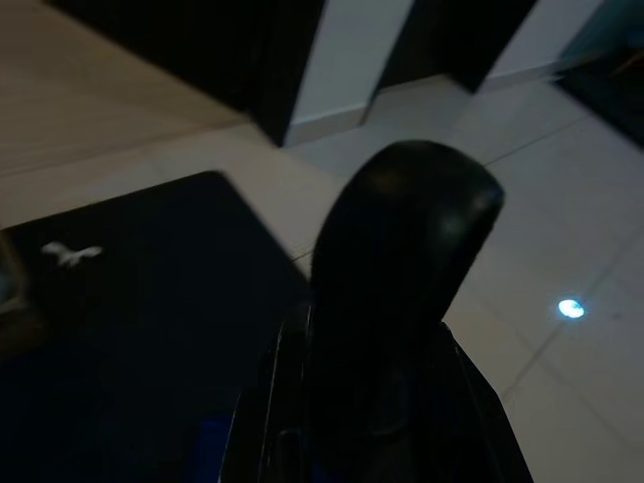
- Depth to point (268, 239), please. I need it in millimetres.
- It's roughly 1019 millimetres from the lens.
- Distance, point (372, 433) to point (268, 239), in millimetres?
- Roughly 955 millimetres.
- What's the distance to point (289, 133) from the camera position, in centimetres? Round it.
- Its depth is about 126 centimetres.
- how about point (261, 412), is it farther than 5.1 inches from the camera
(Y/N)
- N
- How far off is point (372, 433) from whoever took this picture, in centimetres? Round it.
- Somewhere near 7 centimetres.
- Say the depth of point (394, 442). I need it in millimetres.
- Roughly 77 millimetres.
